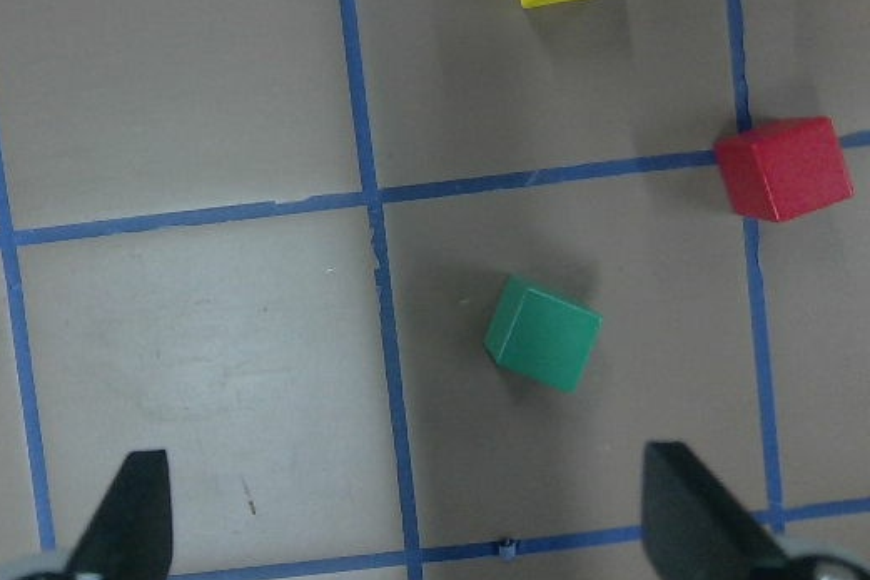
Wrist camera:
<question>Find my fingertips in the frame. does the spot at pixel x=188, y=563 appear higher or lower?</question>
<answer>lower</answer>
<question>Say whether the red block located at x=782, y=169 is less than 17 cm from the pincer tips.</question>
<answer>nope</answer>
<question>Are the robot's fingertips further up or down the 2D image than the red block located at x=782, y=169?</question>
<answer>down</answer>
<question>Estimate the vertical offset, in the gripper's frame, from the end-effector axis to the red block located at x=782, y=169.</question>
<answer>3.4 cm up</answer>
